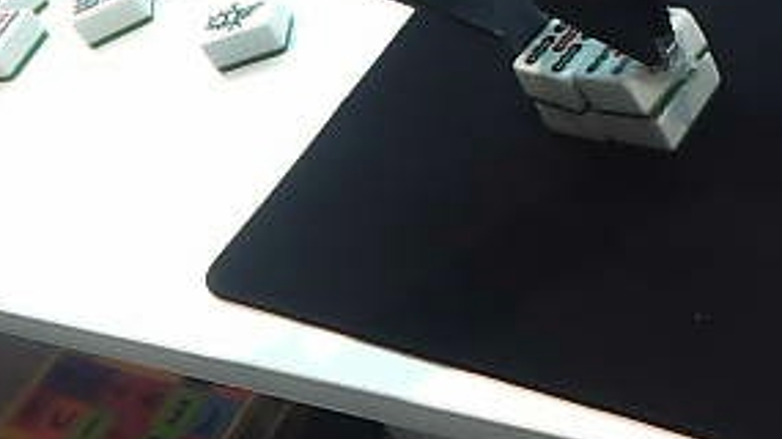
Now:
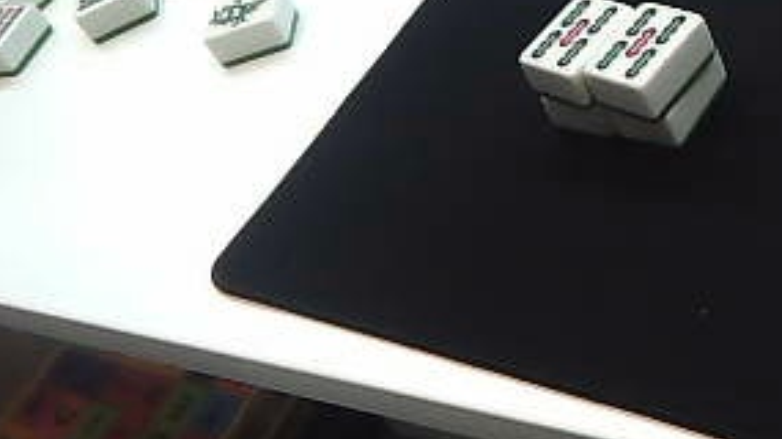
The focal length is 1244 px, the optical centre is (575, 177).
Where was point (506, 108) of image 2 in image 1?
[500, 112]
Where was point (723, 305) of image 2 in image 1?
[717, 309]
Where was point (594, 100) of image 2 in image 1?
[587, 104]
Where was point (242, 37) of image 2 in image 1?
[238, 41]
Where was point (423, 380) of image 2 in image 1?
[419, 383]
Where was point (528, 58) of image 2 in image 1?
[522, 64]
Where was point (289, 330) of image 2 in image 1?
[285, 334]
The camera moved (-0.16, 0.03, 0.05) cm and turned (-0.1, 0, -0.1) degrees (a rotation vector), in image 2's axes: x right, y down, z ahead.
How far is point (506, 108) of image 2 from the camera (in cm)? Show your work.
In image 1: (500, 112)
Lens distortion: small
With the camera's turn undone = (500, 112) rotated by (0.1, 0, 0.1) degrees = (500, 110)
Shift in x = 500 - 506 = -6 px, too small to triangulate
Estimated depth ≈ 57.5 cm
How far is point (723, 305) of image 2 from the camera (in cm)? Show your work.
In image 1: (717, 309)
Lens distortion: small
With the camera's turn undone = (717, 309) rotated by (0.1, 0, 0.1) degrees = (717, 307)
Shift in x = 717 - 723 = -6 px, too small to triangulate
Estimated depth ≈ 45.2 cm
